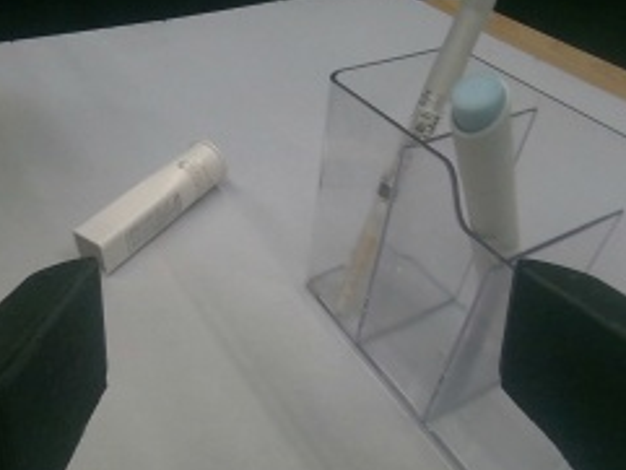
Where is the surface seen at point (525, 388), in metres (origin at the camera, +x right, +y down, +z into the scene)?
(0.033, 0.024, 0.094)

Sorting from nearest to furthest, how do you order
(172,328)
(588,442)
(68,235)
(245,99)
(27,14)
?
1. (588,442)
2. (172,328)
3. (68,235)
4. (245,99)
5. (27,14)

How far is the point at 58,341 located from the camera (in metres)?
0.072

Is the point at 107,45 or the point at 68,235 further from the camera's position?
the point at 107,45

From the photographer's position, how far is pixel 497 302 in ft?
0.531

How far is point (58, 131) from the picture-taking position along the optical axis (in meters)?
0.337

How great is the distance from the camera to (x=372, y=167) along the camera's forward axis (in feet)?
0.619

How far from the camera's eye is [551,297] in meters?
0.088

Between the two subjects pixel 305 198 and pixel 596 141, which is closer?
pixel 596 141

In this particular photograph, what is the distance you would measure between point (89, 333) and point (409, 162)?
0.379 ft

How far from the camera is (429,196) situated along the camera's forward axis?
0.170m

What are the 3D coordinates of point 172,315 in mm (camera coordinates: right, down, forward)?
(-61, 35, 238)

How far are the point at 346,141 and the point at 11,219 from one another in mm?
182

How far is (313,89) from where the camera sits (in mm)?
415

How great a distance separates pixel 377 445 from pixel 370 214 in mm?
83

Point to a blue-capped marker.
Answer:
[487, 162]

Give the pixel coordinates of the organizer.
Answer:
(471, 346)

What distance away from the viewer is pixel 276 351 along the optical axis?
231 millimetres

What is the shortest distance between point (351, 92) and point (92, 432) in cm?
14.9
